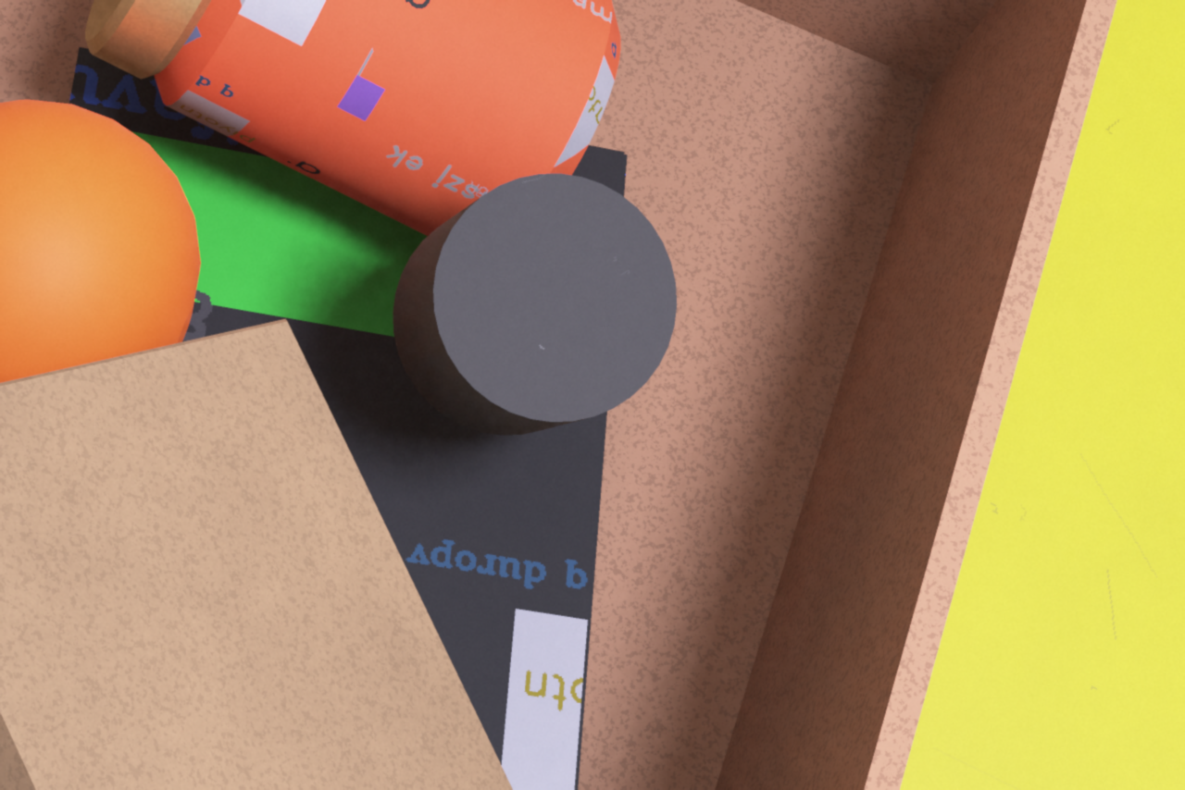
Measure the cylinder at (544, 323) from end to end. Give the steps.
True size ≈ 4.6 cm
Edge pixels: (470, 204), (600, 413)
Apparent size = √((600 − 470)² + (413 − 204)²) = 246 px
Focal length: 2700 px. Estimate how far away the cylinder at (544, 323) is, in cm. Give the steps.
Distance = focal length × true size / apparent size = 2700 × 4.6 / 246 = 50.5 cm
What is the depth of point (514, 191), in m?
0.507
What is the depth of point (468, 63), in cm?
53.9
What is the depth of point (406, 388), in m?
0.581
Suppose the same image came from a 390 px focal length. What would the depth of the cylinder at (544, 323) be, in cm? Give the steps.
Distance = focal length × true size / apparent size = 390 × 4.6 / 246 = 7.3 cm
